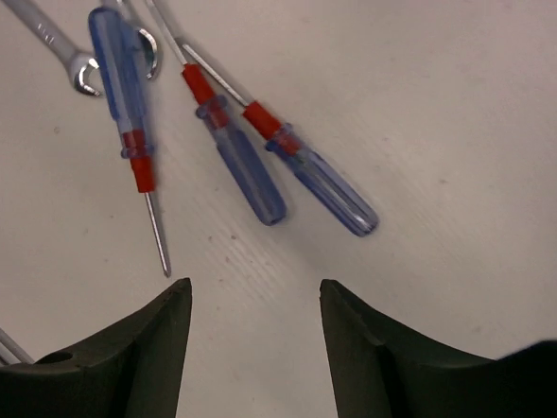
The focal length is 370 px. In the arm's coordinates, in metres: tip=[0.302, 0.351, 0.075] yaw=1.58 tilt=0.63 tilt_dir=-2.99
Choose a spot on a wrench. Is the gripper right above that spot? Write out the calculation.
Wrench: pixel (78, 61)
Spot straight below the gripper: (270, 234)
Offset right in the picture ≈ -0.116 m
Offset up in the picture ≈ 0.107 m
Picture right, in the arm's axes = (cos(yaw), sin(yaw)) = (cos(1.58), sin(1.58)) = (-0.009, 1.000)
Picture up, in the arm's axes = (-sin(yaw), cos(yaw)) = (-1.000, -0.009)
Move = offset right × picture right + offset up × picture up = -0.116 × (-0.009, 1.000) + 0.107 × (-1.000, -0.009) = (-0.106, -0.117) m
New position = tip + move = (0.302, 0.351) + (-0.106, -0.117) = (0.196, 0.234) m
Length of the move = √((-0.106)² + (-0.117)²) = 0.158 m
Lined up (within 0.02 m)? 0.158 ≥ 0.02, so no
